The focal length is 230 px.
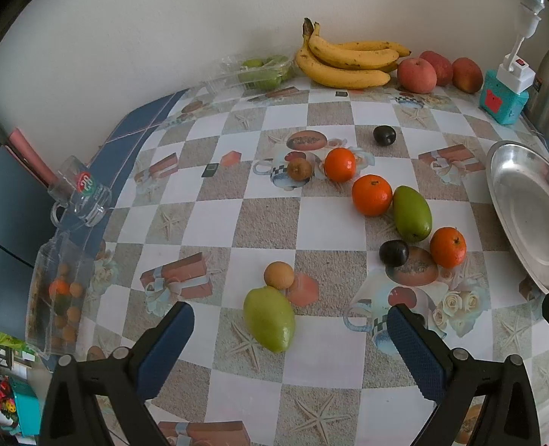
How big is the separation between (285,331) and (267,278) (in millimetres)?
49

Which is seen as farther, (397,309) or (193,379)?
(193,379)

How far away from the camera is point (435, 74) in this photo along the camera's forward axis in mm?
268

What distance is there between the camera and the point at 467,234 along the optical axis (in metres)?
0.181

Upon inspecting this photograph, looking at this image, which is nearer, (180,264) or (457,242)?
(457,242)

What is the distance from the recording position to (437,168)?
0.227 meters

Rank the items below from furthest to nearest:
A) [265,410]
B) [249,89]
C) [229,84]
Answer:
[249,89] > [229,84] > [265,410]

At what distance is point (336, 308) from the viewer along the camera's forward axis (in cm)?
18.3

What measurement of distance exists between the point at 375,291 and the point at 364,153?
6.62 inches

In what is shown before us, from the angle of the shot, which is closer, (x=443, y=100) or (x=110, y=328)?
(x=110, y=328)

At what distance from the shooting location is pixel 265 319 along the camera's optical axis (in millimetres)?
161

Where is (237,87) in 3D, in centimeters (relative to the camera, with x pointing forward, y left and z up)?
(43.6, 8.3, 29.0)

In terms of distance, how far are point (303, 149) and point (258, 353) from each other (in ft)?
0.788

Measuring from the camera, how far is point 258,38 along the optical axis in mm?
397

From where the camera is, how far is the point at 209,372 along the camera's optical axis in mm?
177

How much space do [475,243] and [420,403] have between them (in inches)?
6.55

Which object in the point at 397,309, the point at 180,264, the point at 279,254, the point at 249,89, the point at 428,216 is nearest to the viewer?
the point at 397,309

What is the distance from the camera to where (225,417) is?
15.1 cm

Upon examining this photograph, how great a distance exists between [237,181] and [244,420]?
0.262 meters

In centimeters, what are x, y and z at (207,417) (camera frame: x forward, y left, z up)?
(15.2, 6.6, -17.7)

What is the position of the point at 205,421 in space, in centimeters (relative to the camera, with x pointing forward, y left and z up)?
(15.0, 6.8, -18.2)

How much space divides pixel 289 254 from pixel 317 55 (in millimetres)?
351

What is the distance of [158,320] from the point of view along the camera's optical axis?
21.5 cm
